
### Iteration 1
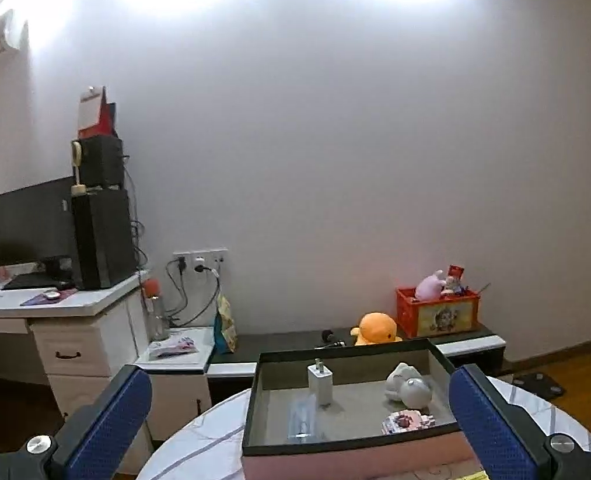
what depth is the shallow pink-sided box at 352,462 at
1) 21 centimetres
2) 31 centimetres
2
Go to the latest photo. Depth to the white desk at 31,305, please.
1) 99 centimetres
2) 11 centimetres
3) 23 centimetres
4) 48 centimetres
1
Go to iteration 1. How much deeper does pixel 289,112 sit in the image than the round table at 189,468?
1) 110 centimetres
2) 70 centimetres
1

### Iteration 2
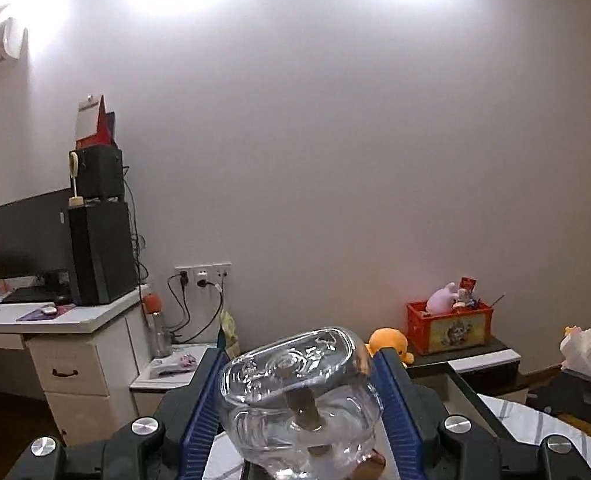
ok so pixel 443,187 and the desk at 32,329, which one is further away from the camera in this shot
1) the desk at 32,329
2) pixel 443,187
2
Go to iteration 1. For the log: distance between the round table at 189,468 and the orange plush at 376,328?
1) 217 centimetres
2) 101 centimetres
2
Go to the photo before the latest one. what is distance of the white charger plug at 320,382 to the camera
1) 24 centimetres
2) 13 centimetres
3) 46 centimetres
3
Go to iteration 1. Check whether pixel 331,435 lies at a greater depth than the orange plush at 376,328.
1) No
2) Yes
1
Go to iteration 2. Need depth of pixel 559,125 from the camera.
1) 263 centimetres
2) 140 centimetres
2
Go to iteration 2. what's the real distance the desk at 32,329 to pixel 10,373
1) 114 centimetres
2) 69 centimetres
1
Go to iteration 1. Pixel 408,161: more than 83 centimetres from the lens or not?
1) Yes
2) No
1
